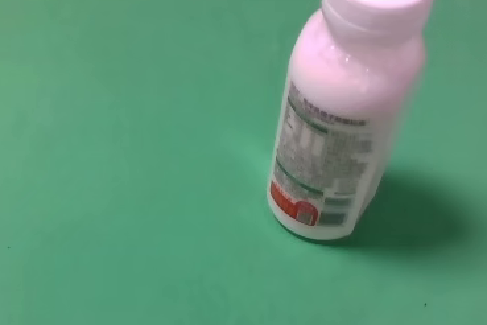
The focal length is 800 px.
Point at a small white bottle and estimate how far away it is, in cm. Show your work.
Pixel: (359, 52)
Edges: (289, 65), (401, 108)
Size in pixels = sqrt((401 - 289)^2 + (108 - 65)^2) = 120 px
Physical size: about 4.5 cm
Distance from the camera = focal length * physical size / size in pixels = 800 * 4.5 / 120 = 30.0 cm
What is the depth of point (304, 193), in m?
0.355
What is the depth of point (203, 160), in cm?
42.0
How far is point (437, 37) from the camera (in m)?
0.474
